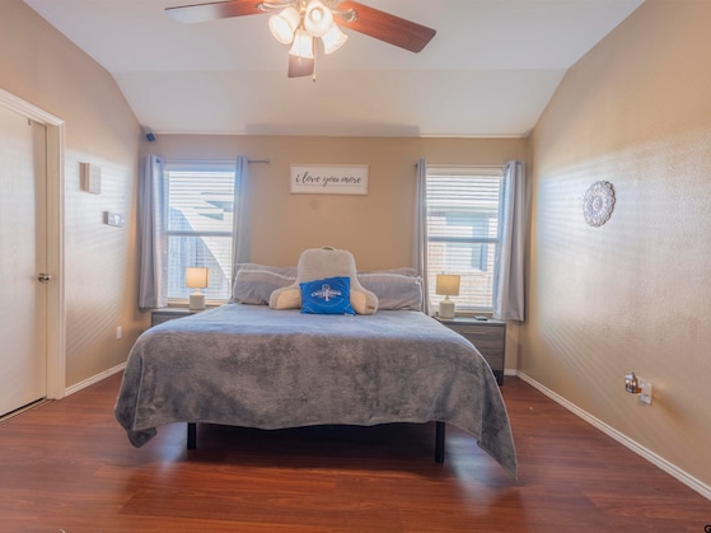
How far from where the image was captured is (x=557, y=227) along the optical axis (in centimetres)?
301

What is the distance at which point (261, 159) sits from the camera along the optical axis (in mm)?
3499

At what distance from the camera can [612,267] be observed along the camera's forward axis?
7.78 ft

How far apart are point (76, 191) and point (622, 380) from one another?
405 cm

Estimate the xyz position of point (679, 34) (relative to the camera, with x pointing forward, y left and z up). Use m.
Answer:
(1.94, -1.72, 1.23)

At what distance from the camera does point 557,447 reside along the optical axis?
2124mm

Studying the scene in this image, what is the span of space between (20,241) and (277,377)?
208 cm

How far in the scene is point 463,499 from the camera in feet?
5.30

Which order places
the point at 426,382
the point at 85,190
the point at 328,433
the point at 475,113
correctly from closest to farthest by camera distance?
1. the point at 426,382
2. the point at 328,433
3. the point at 85,190
4. the point at 475,113

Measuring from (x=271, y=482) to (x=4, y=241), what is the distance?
7.41ft

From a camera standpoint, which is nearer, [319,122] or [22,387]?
[22,387]

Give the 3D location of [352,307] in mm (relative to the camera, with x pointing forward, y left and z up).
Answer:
(2705, 26, -315)

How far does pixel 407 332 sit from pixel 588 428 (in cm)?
154

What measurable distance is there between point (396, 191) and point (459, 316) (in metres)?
1.41

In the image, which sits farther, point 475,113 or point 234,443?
point 475,113

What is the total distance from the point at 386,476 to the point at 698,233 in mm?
1956

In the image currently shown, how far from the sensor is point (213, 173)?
11.7 feet

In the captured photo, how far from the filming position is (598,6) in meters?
2.29

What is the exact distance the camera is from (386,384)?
175 cm

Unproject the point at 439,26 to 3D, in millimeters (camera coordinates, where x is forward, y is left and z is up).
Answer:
(2458, -577, 1673)

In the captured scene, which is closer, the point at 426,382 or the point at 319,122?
the point at 426,382

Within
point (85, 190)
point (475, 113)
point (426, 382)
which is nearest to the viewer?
point (426, 382)

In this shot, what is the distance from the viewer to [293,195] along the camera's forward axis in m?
3.53
